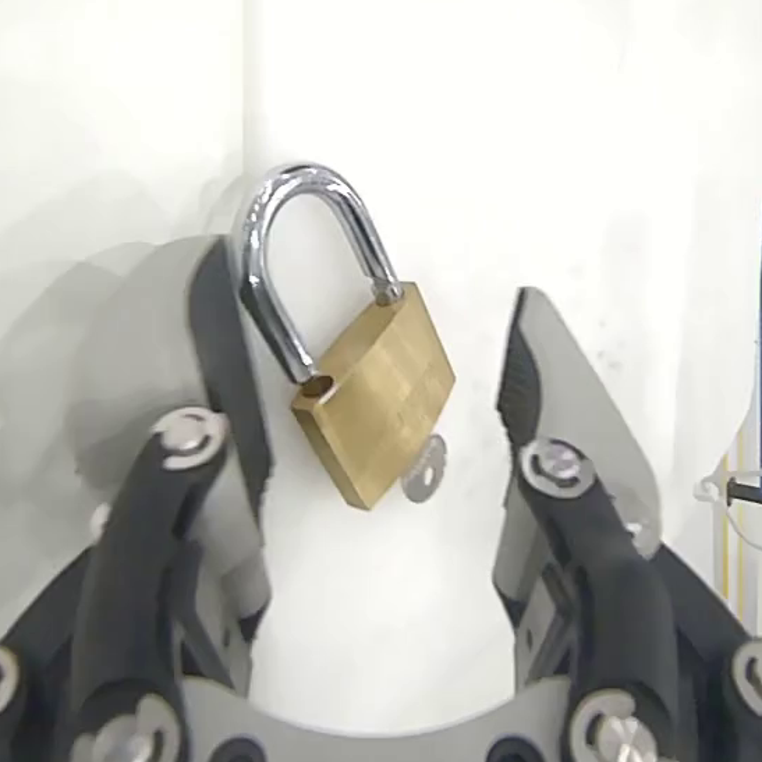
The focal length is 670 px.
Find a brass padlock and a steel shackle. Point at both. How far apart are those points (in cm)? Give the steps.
Brass padlock: at (372, 399), depth ~ 15.3 cm
Steel shackle: at (298, 179), depth ~ 14.1 cm
Gap across the image ~ 5.0 cm
Depth gap = 15.3 - 14.1 = 1.2 cm
Distance = sqrt(gap across the image**2 + depth gap**2) = sqrt(5.0**2 + 1.2**2) = 5.1 cm
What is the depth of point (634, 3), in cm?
29.2
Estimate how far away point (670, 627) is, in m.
0.074
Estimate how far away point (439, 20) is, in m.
0.185
